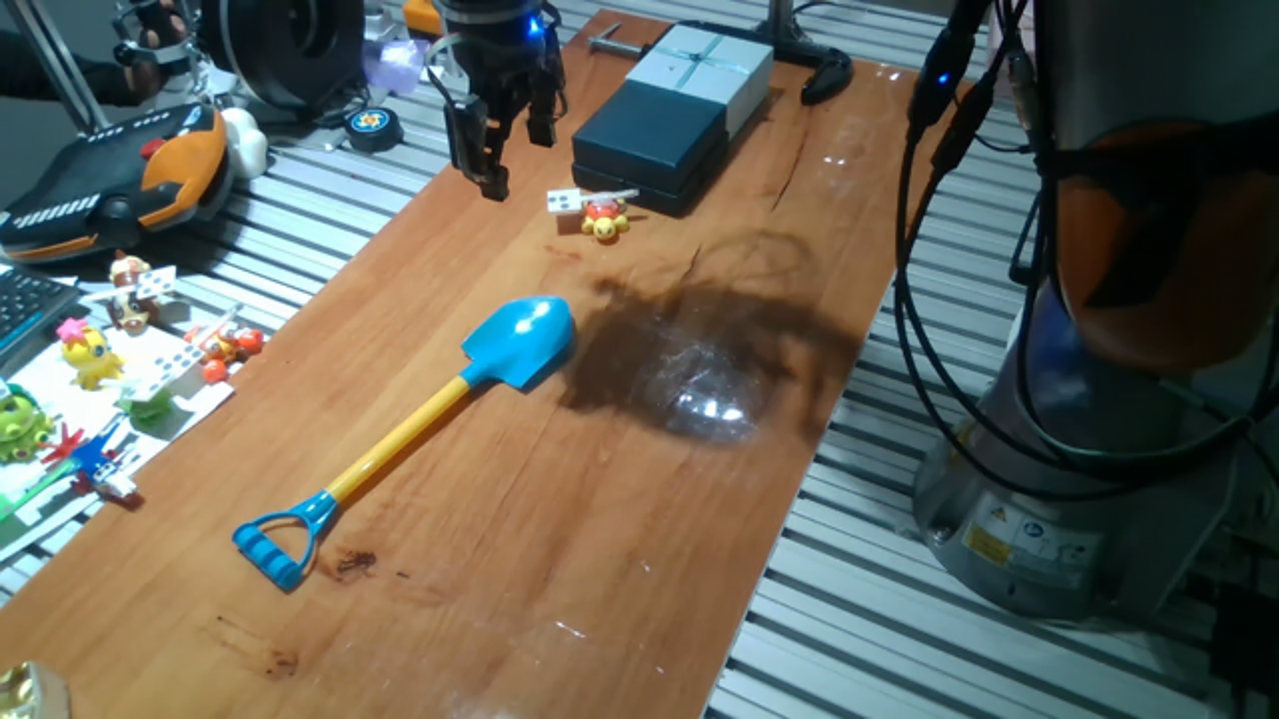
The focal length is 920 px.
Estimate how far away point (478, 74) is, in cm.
73.1
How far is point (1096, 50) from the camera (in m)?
0.47
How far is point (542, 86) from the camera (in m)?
0.80
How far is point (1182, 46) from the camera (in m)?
0.45
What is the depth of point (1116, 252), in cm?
49.1
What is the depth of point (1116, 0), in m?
0.45
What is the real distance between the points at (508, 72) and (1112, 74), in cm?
44.0
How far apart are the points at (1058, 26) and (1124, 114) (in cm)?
5.9
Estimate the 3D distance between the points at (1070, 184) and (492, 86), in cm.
44.5
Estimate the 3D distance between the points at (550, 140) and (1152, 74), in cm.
53.0
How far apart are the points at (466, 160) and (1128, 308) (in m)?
0.51
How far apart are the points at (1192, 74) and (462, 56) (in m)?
0.51
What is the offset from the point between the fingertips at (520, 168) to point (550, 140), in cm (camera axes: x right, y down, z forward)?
2.6, -3.0, 1.8
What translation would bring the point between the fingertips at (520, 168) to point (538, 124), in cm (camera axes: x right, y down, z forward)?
1.5, -4.3, 1.1
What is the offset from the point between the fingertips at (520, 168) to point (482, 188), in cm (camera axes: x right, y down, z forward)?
-2.7, 2.6, -4.4
